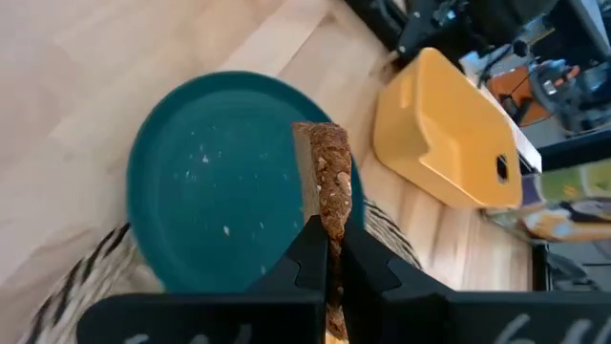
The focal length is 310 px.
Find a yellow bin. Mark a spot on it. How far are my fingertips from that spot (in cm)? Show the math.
Where the fingertips would meet: at (333, 226), depth ≈ 10.9 cm
Yellow bin: at (444, 143), depth ≈ 45.2 cm
Ahead = object depth - fingertip depth = 45.2 - 10.9 = 34.3 cm
Right of the fingertips ≈ 19.6 cm
Down from the fingertips ≈ -6.2 cm
Total distance = √(ahead² + right² + down²) = √(34.3² + 19.6² + (-6.2)²) = 40.0 cm
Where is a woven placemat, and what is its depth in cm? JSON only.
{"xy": [111, 272], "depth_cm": 18.6}
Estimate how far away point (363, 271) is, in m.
0.067
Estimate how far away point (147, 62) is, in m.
0.244
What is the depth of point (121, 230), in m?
0.199
